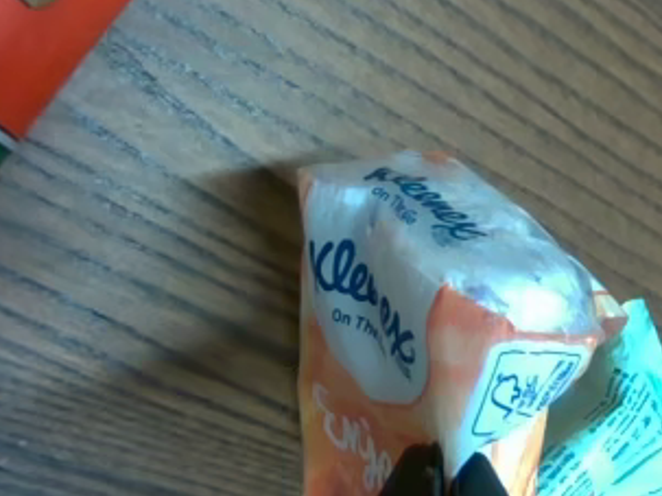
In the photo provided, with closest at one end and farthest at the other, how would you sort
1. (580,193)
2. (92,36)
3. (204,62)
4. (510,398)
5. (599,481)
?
(510,398), (92,36), (204,62), (599,481), (580,193)

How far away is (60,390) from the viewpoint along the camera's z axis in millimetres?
140

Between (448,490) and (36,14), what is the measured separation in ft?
0.281

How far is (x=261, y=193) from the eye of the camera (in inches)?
5.98

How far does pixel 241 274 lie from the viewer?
0.152 m

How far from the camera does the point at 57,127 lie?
136 millimetres

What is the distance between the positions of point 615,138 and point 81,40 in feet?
0.463

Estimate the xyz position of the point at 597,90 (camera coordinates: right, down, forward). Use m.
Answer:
(0.075, -0.044, 0.188)

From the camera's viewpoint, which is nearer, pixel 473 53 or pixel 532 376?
pixel 532 376

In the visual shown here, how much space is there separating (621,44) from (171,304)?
140mm

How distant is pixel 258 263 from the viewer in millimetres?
153

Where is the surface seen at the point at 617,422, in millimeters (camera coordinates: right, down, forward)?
(69, 42, 162)

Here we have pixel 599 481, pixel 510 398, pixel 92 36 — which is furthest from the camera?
pixel 599 481

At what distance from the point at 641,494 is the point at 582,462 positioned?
0.103 feet

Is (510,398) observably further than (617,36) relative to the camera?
No

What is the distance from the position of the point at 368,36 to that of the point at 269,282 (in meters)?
0.059

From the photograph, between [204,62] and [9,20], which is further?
[204,62]

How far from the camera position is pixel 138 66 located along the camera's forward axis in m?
0.140

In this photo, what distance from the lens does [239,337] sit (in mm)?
153

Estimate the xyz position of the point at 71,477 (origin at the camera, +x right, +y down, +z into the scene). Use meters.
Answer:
(-0.047, 0.043, 0.143)

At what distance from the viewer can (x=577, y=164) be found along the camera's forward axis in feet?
0.616

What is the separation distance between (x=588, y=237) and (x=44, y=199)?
135mm

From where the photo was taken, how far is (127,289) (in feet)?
0.470
